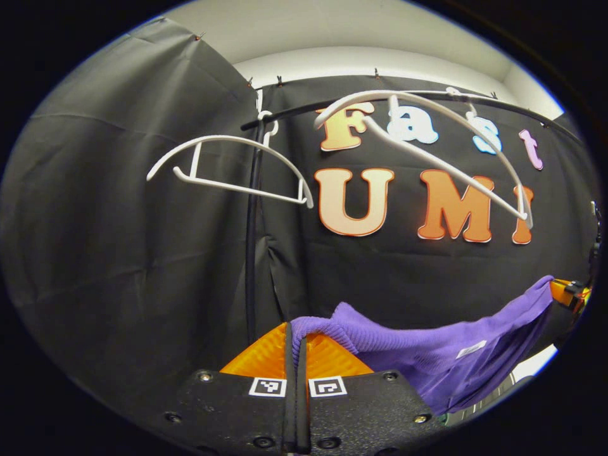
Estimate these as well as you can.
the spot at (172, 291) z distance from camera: 44.1 cm
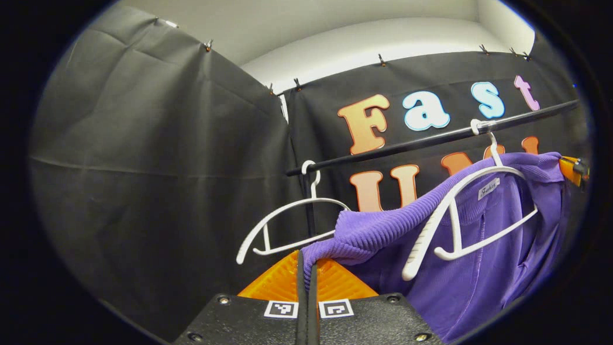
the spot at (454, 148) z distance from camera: 65.2 cm
